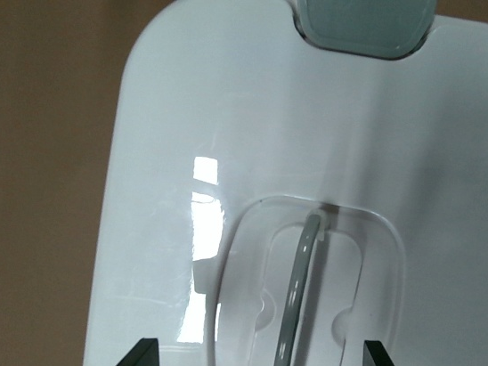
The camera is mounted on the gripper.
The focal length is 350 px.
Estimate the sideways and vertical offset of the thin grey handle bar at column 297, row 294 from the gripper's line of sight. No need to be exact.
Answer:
Right: 2 centimetres, up: 2 centimetres.
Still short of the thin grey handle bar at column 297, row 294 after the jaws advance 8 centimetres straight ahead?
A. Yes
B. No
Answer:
B.
